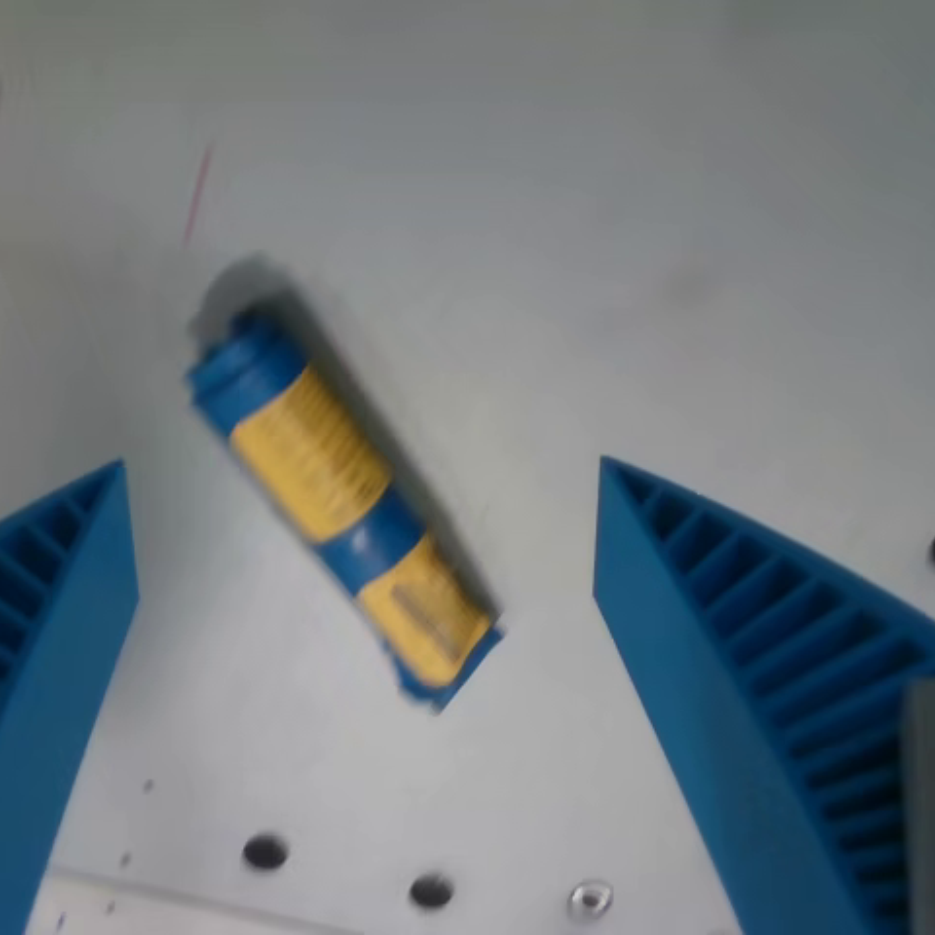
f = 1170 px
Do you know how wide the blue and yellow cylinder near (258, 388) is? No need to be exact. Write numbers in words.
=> four centimetres
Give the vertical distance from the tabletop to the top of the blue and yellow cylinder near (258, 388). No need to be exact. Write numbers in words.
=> three centimetres
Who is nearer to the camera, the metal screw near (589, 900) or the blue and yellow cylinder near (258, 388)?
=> the blue and yellow cylinder
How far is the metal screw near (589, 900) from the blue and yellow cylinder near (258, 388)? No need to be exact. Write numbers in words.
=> twenty-seven centimetres
